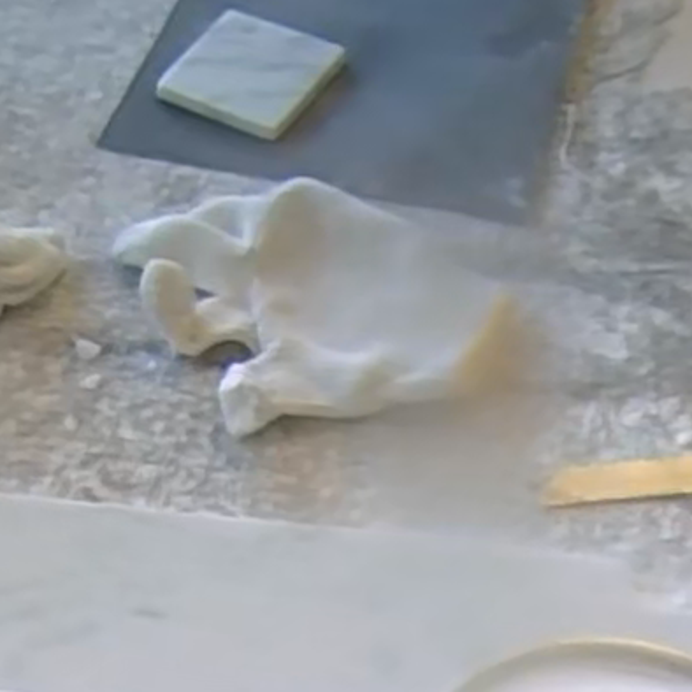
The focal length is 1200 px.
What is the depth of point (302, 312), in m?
0.517
